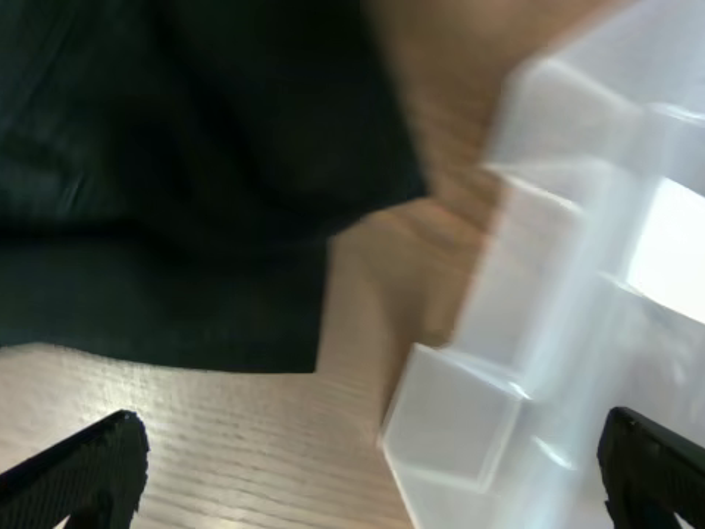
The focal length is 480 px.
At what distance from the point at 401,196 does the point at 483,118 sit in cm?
8.5

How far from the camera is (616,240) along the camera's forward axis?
0.288 metres

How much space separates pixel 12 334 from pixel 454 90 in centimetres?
22.5

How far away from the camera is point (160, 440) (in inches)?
9.15

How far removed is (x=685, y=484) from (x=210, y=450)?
0.720ft

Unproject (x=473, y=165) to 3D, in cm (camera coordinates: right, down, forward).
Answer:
(6.6, -5.4, 26.0)

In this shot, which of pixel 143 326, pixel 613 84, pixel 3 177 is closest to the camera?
pixel 3 177

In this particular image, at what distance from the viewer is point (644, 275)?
11.62 inches

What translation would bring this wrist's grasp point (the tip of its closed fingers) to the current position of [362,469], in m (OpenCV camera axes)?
(0.004, 0.080, 0.168)

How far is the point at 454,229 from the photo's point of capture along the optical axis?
0.261 m

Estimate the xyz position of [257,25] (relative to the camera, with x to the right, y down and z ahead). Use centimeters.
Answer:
(-3.4, -8.5, 16.9)

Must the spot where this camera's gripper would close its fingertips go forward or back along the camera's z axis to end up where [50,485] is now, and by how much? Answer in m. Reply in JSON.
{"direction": "back", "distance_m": 0.023}

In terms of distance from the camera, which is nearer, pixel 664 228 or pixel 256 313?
pixel 256 313

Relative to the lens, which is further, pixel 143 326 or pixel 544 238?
pixel 544 238

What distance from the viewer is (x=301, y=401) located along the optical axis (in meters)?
0.250

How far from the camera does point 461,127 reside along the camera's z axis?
0.256m

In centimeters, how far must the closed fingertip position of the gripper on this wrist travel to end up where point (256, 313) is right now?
10.5

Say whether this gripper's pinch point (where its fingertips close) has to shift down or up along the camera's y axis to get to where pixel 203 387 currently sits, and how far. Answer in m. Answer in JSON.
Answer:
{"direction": "down", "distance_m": 0.026}

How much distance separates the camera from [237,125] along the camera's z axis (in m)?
0.173

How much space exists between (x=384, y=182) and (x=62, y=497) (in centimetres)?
15.7

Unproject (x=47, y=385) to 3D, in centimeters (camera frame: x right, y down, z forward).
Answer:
(-13.8, 5.5, 21.7)

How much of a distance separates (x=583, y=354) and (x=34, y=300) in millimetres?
288

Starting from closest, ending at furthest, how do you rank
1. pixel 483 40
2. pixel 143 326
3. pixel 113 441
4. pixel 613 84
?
pixel 113 441 < pixel 143 326 < pixel 483 40 < pixel 613 84

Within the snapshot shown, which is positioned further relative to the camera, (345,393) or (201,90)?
(345,393)

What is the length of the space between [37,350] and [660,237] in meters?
0.349

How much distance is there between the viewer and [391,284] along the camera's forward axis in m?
0.255

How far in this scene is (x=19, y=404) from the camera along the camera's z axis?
215 millimetres
